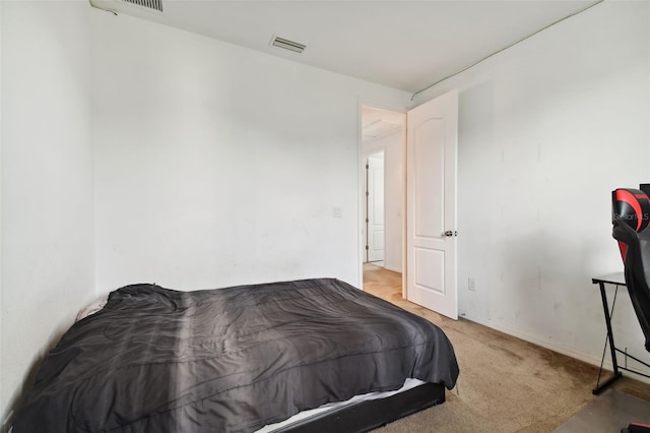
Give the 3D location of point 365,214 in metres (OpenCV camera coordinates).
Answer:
(0.93, -0.04, 6.21)

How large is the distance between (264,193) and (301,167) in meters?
0.49

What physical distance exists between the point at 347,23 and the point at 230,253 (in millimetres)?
2238

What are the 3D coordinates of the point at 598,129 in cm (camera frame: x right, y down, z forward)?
(205, -65, 201)

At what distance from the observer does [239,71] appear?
2562mm

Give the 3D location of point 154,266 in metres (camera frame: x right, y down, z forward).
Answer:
(-1.41, 0.42, 2.23)

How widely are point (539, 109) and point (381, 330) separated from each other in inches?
94.1

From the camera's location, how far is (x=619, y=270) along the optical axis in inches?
75.0

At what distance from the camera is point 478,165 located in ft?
9.27

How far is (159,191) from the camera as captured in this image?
225 cm

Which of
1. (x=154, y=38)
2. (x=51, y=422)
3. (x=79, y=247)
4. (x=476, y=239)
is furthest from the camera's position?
(x=476, y=239)

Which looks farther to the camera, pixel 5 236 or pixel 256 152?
pixel 256 152

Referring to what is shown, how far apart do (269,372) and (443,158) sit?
8.90ft

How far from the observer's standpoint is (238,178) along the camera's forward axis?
8.34ft

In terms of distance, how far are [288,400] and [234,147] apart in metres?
2.11

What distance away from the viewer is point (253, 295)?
81.8 inches

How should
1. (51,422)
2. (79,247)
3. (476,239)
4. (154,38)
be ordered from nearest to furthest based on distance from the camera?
(51,422) < (79,247) < (154,38) < (476,239)

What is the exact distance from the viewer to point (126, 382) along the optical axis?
0.97 m

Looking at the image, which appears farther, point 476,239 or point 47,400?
point 476,239

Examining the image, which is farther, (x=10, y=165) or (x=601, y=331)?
(x=601, y=331)

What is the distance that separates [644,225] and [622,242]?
0.22 meters

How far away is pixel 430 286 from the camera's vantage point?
314cm

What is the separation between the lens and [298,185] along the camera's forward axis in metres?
2.84
